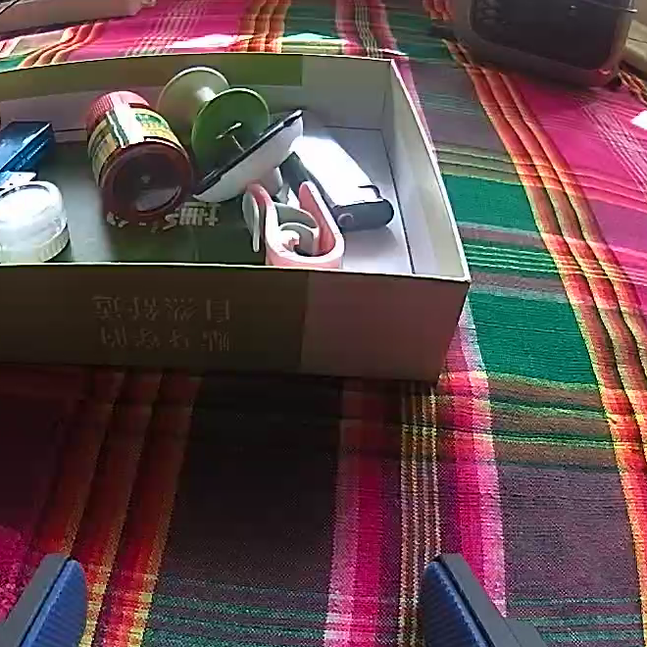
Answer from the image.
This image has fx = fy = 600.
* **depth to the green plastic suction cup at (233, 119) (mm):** 201
